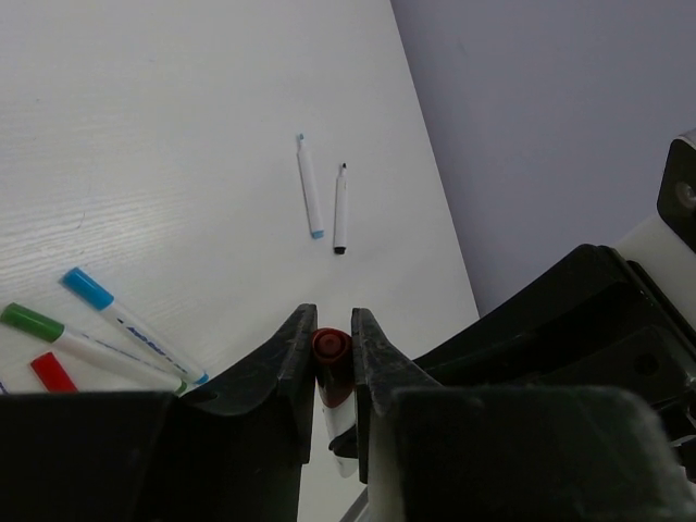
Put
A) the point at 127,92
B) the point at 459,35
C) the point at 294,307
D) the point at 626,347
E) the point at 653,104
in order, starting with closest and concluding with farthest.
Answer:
1. the point at 626,347
2. the point at 127,92
3. the point at 294,307
4. the point at 653,104
5. the point at 459,35

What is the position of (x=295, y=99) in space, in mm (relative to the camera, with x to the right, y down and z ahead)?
(-60, -181, 457)

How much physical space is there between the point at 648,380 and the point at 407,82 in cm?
62.1

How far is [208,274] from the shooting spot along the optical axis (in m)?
0.346

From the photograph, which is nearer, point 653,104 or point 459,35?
point 653,104

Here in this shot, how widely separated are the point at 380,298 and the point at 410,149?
0.249m

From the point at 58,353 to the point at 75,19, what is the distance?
0.754ft

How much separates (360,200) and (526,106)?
32.7cm

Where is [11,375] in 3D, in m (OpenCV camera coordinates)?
(-0.193, 0.062, 0.239)

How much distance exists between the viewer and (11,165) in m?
0.253

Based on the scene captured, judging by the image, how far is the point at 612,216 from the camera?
0.628 m

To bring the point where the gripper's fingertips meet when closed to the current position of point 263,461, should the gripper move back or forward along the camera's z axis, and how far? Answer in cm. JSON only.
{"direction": "back", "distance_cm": 9.1}

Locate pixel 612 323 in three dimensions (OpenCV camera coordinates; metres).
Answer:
(0.097, 0.021, 0.156)

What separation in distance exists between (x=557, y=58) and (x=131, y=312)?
2.085ft

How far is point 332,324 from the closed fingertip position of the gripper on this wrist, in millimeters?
305

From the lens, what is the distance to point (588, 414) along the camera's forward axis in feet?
0.106

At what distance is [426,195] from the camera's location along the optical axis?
65.6 centimetres

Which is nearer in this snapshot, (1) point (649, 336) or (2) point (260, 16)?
(1) point (649, 336)

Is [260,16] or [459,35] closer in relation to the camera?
[260,16]

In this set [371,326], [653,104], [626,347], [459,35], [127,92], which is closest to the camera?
[371,326]

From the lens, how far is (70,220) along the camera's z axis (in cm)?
27.3

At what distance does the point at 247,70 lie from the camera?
0.411 m

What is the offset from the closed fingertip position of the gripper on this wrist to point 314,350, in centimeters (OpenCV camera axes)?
(-0.4, 0.7, -3.1)

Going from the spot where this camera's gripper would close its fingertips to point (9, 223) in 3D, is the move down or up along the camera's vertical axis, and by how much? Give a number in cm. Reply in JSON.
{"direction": "up", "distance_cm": 4.2}

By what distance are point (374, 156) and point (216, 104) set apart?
23.7 centimetres

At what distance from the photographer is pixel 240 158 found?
1.276 ft

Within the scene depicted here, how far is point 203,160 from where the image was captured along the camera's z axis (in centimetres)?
35.8
